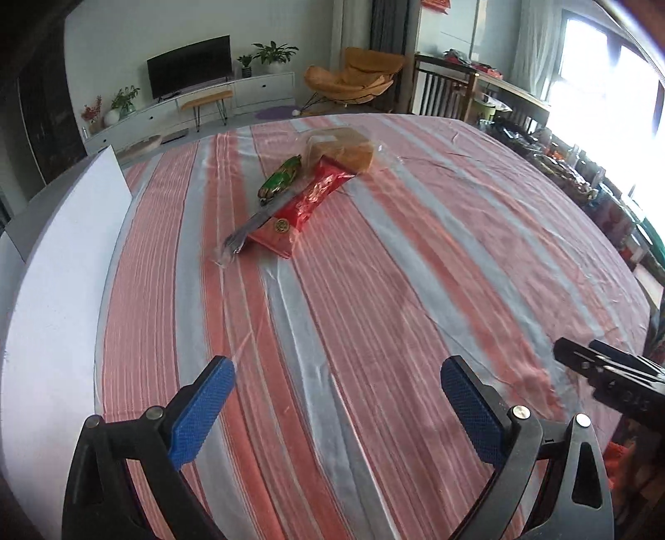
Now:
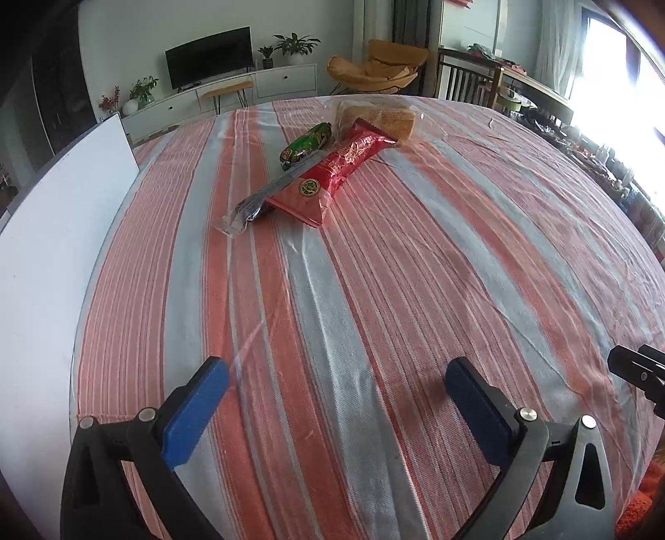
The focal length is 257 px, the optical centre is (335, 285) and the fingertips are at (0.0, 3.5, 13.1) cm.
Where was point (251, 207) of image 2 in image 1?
[237, 242]
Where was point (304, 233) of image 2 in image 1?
[279, 262]
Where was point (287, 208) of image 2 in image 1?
[264, 243]
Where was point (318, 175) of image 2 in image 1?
[288, 214]
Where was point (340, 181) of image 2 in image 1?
[306, 217]
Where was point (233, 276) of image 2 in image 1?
[226, 297]
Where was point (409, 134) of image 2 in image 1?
[370, 163]
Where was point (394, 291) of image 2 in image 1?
[345, 304]
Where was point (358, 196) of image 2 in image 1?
[321, 226]
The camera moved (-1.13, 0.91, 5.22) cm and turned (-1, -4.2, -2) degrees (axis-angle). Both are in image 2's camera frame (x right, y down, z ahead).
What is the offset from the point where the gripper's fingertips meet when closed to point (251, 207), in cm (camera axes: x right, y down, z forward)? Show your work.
Same point in image 1: (237, 242)
Lens distortion: small
Corrected for the turn = (237, 242) rotated by (1, 4.2, 2) degrees = (259, 235)
Shift in y = 235 − 207 = 28 px
Pixels from centre = 235 − 285 = -50 px
Depth = (focal length × move down − pixels from centre × move ahead) ÷ shift = (257 × 0.91 − (-50) × 5.22) ÷ 28 = (233.87 − (-261)) ÷ 28 = 494.87 ÷ 28 = 17.7 cm
Right of the camera ≈ -6.2 cm
Down from the camera ≈ -5.8 cm
Offset = (right, down, depth) − fingertips = (-6.2, -5.8, 17.7) − (0.0, 3.5, 13.1) = (-6.2, -9.3, 4.6) cm
Between the fingers? no
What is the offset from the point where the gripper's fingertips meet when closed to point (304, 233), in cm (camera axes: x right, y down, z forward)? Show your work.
Same point in image 1: (279, 262)
Lens distortion: small
Corrected for the turn = (279, 262) rotated by (1, 4.2, 2) degrees = (299, 256)
Shift in y = 256 − 233 = 23 px
Pixels from centre = 256 − 285 = -29 px
Depth = (focal length × move down − pixels from centre × move ahead) ÷ shift = (257 × 0.91 − (-29) × 5.22) ÷ 23 = (233.87 − (-151.38)) ÷ 23 = 385.25 ÷ 23 = 16.8 cm
Right of the camera = (x − centre x) × depth ÷ focal length = (304 − 335) × 16.8 ÷ 257 = -2.0 cm
Down from the camera = (y − centre y) × depth ÷ focal length = (233 − 285) × 16.8 ÷ 257 = -3.4 cm
Offset = (right, down, depth) − fingertips = (-2.0, -3.4, 16.8) − (0.0, 3.5, 13.1) = (-2.0, -6.9, 3.7) cm
Between the fingers? no
